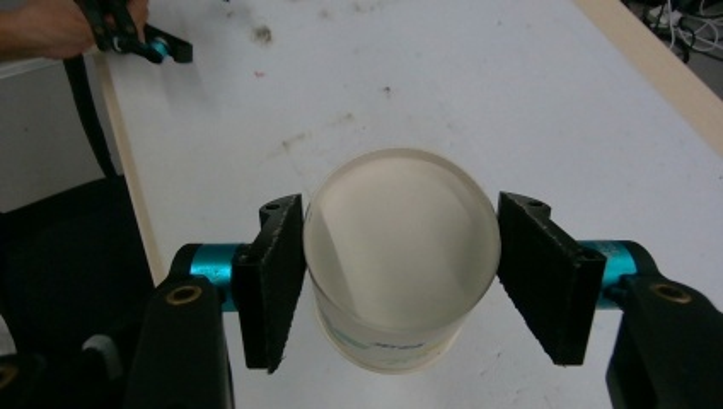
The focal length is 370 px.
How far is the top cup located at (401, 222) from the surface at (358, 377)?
Best guess: 23 cm.
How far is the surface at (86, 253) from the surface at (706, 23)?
Best guess: 180 cm.
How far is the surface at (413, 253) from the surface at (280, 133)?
Best guess: 30 cm.
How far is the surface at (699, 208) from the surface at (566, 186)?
Best guess: 12 cm.
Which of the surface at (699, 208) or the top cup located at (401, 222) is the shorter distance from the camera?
Pretty sure it's the top cup located at (401, 222).
